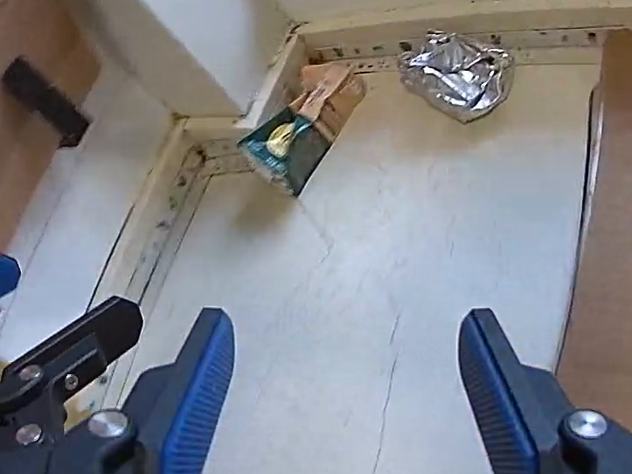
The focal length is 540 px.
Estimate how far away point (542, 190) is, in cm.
32.6
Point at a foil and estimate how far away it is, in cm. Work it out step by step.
Pixel: (462, 78)
Edge pixels: (399, 58), (507, 93)
Span in the image = sqrt((507 - 399)^2 + (93 - 58)^2) = 114 px
Physical span ≈ 8.0 cm
Depth = focal length * physical span / span in the image = 540 * 8.0 / 114 = 37.9 cm
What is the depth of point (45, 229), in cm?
36.7
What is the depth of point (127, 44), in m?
0.388
